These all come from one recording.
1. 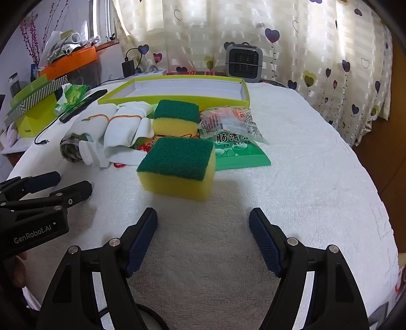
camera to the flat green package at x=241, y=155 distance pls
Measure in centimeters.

16.0 cm

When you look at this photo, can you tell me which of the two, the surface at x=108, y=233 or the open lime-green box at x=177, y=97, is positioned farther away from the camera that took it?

the open lime-green box at x=177, y=97

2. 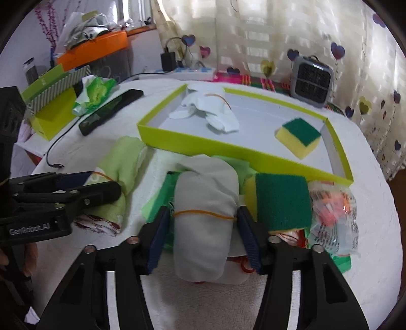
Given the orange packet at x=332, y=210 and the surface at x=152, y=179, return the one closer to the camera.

the orange packet at x=332, y=210

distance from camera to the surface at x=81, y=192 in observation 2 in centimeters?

9.2 cm

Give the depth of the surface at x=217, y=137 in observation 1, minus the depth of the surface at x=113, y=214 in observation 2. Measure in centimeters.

5.0 cm

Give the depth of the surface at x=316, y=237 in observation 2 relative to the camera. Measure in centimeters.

9.5 cm

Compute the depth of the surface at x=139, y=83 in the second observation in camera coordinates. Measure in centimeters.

37.8 cm

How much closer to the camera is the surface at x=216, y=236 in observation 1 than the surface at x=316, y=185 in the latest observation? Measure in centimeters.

2.0 cm

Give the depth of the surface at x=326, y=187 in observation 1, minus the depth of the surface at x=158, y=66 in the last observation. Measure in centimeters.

-34.7 cm

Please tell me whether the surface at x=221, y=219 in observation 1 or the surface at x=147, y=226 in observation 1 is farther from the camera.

the surface at x=221, y=219 in observation 1

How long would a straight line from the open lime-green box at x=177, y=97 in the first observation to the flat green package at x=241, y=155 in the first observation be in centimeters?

13.1 cm

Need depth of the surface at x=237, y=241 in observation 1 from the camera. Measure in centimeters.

10.4 cm

